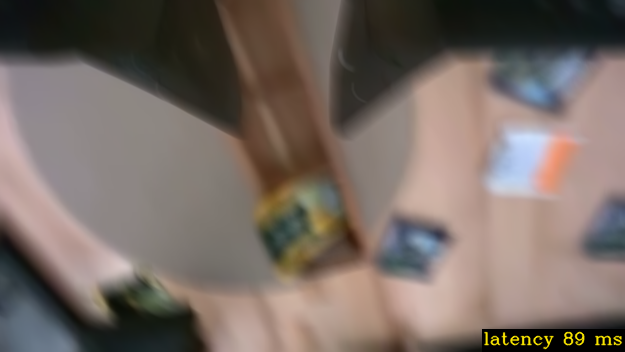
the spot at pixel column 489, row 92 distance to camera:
0.279 meters.
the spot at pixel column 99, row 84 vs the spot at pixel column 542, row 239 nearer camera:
The spot at pixel column 99, row 84.
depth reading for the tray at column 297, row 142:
0.296 meters.
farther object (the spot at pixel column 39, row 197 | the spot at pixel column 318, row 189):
The spot at pixel column 39, row 197.
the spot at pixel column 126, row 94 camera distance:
0.283 meters.
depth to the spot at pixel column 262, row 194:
0.270 meters.
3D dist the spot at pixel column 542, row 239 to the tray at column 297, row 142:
0.295 meters.
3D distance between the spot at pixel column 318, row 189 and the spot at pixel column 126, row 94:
0.193 meters.
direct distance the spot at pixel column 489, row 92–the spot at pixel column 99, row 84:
0.347 meters.
